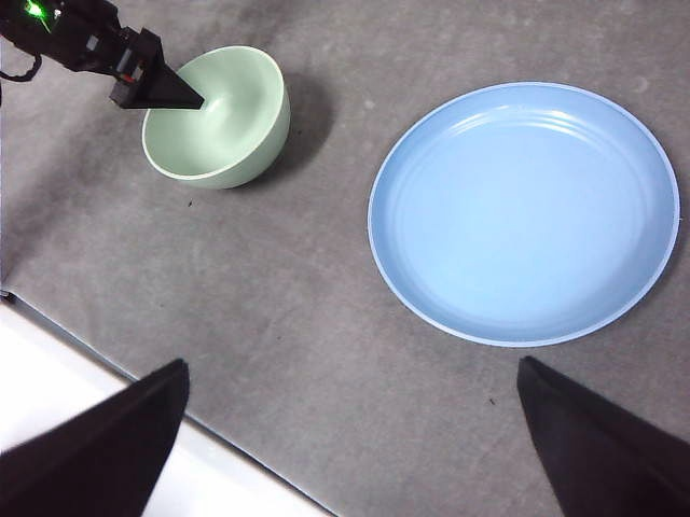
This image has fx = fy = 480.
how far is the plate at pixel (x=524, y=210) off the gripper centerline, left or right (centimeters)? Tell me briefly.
About 12.2 centimeters right.
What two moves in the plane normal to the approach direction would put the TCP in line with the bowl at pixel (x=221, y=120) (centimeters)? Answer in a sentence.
Go 12.6 centimeters left and 2.6 centimeters up.
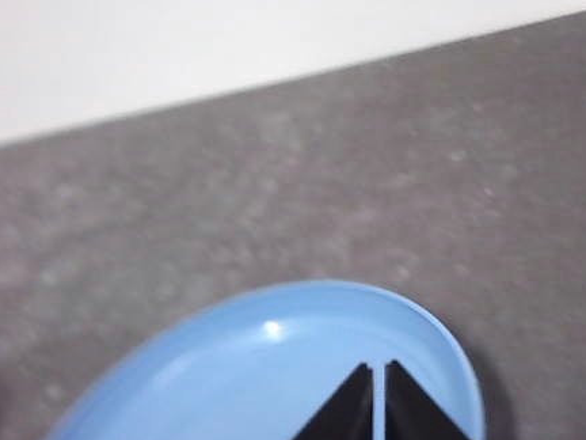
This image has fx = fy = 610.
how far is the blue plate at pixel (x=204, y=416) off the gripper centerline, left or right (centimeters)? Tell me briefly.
About 8.6 centimeters left.
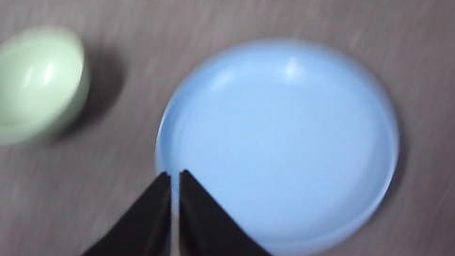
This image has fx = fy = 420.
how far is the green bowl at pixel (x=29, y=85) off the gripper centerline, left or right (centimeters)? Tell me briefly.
About 17.1 centimeters left.
